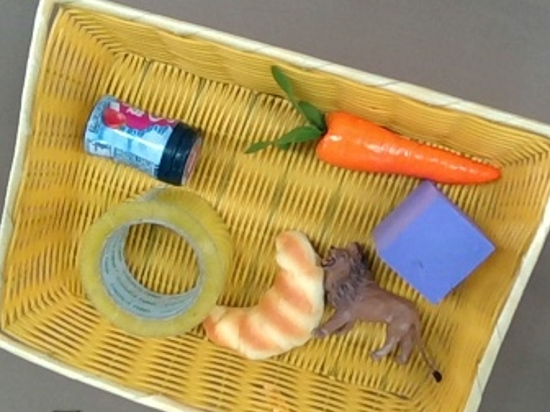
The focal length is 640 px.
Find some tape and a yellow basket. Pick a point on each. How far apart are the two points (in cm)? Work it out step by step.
Tape: at (138, 311), depth ≈ 50.0 cm
Yellow basket: at (323, 401), depth ≈ 52.5 cm
Offset across the image ≈ 16.6 cm
Depth offset = 52.5 - 50.0 = 2.5 cm
Distance = sqrt(offset across the image^2 + depth offset^2) = sqrt(16.6^2 + 2.5^2) = 16.8 cm
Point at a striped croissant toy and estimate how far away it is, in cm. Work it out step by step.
Pixel: (265, 329)
Edge pixels: (236, 351), (319, 258)
Size in pixels = sqrt((319 - 236)^2 + (351 - 258)^2) = 125 px
Physical size ≈ 10.2 cm
Distance from the camera = focal length * physical size / size in pixels = 640 * 10.2 / 125 = 52.2 cm
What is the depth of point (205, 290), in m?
0.484
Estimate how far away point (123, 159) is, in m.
0.473
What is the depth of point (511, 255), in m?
0.470
